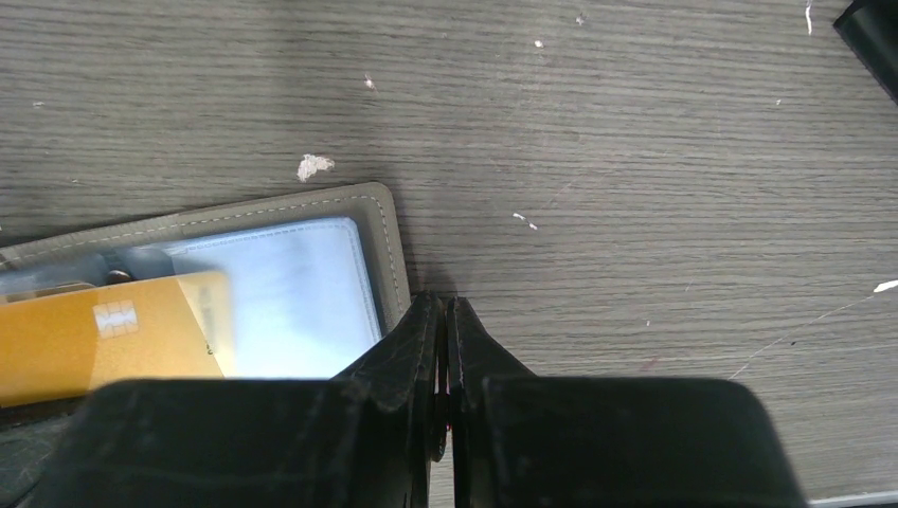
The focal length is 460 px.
**Question:** Do we move right or left to line up with the orange credit card?
**Answer:** left

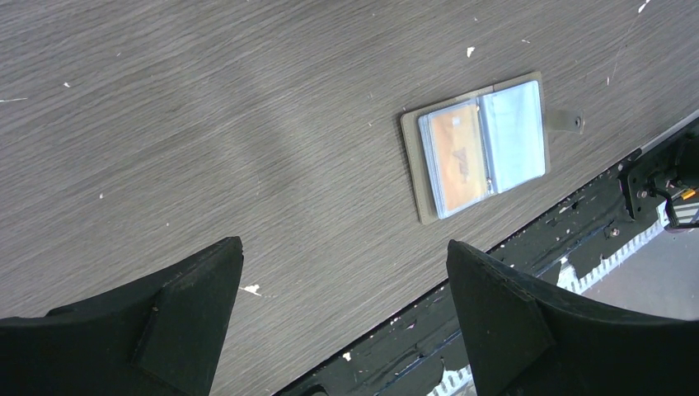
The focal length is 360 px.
**Question:** Do we move right or left to line up with the pale orange card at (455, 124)?
**Answer:** right

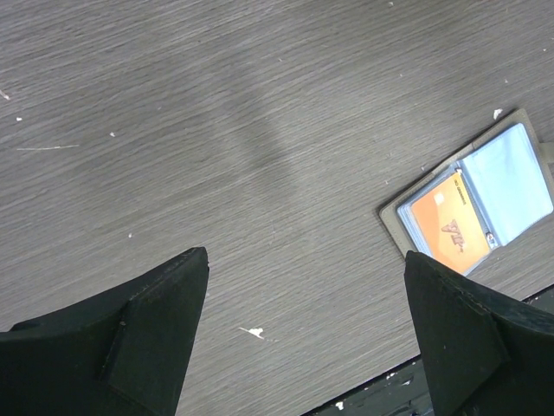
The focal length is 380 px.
**Question:** Do we move right or left to line up with the orange credit card?
**Answer:** right

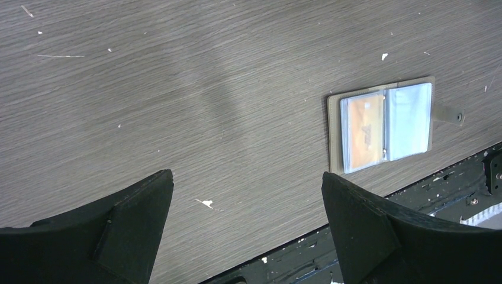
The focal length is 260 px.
**Question:** Do we move right or left to line up with the gold card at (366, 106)?
**Answer:** right

